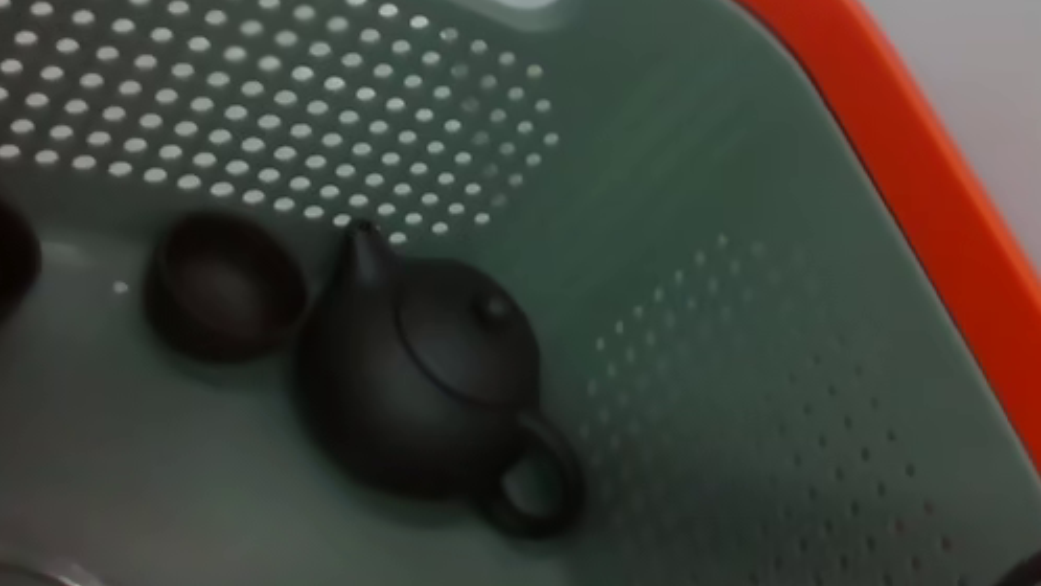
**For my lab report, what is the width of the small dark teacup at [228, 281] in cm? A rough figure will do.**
~5 cm

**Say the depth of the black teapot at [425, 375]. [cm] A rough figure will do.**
~36 cm

